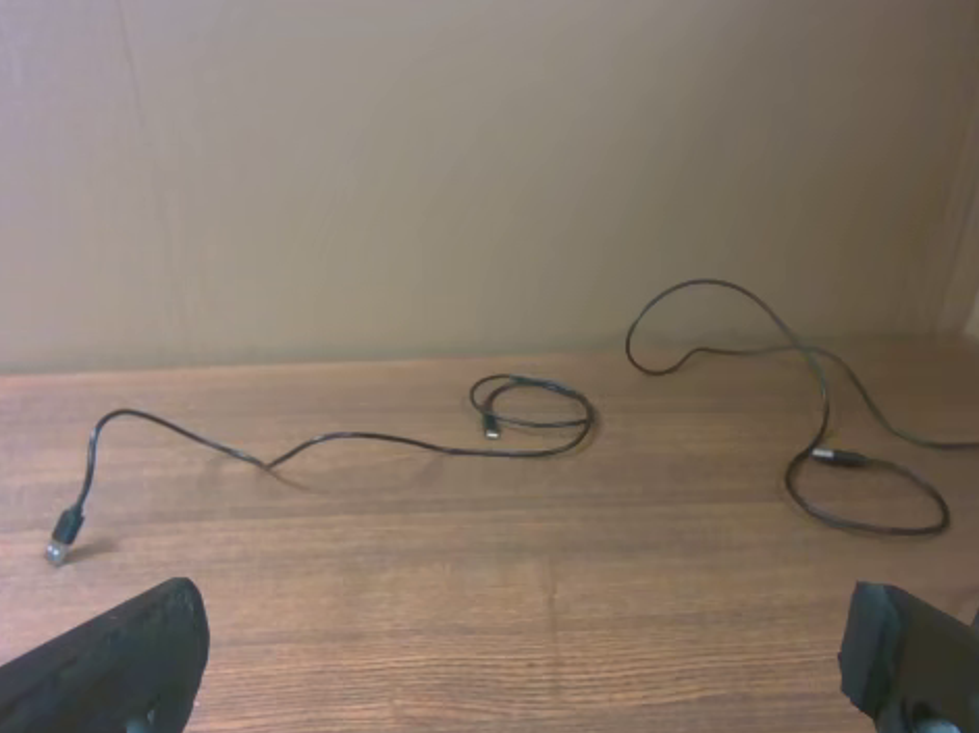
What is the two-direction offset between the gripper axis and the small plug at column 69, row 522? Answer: Left: 26.8 cm and down: 16.7 cm
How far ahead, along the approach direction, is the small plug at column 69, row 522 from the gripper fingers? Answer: 23.6 cm
